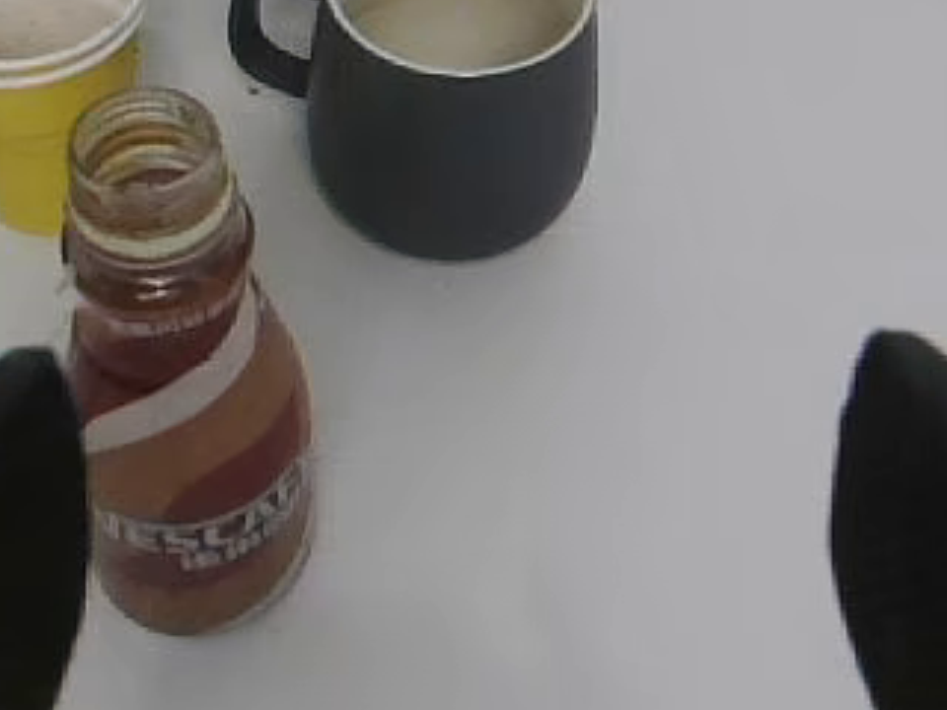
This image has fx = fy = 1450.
**Question:** How far are the fingers' ends from the coffee bottle @ (187, 362)? Report lengths in centimetres.
**Answer:** 17.6 centimetres

**Question:** How much more must the gripper move forward for its fingers to be level with the yellow cup @ (10, 1)? Report lengths in centimetres.
**Answer:** 31.3 centimetres

**Question:** How far must I translate sideways so my jaws align with the yellow cup @ (10, 1)? Report lengths in centimetres.
**Answer:** Left by 13.0 centimetres

